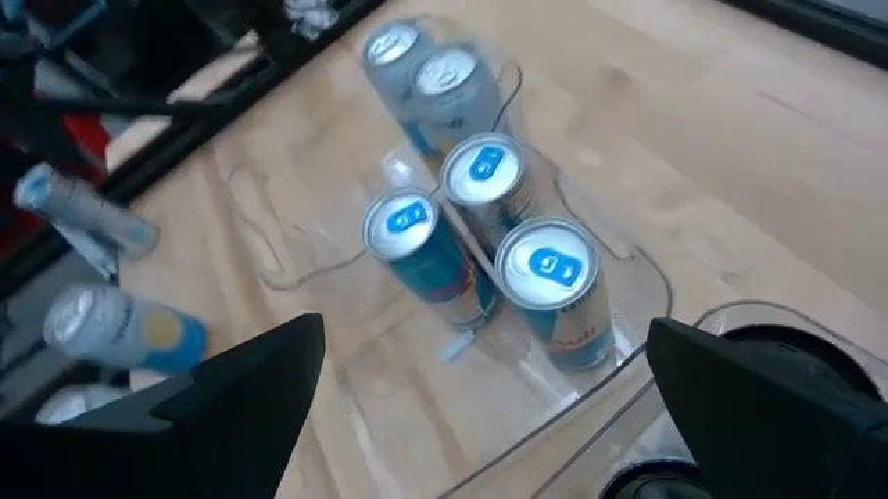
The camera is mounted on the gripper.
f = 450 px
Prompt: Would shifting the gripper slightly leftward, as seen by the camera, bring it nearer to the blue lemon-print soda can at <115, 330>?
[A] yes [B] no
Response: [A] yes

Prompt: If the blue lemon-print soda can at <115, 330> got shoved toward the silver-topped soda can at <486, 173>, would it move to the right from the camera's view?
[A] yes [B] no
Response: [A] yes

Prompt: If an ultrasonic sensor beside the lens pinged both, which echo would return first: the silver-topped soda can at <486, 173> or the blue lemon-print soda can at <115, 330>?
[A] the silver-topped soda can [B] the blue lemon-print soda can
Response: [A] the silver-topped soda can

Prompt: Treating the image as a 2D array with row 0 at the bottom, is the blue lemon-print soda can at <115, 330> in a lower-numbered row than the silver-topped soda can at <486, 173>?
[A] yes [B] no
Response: [A] yes

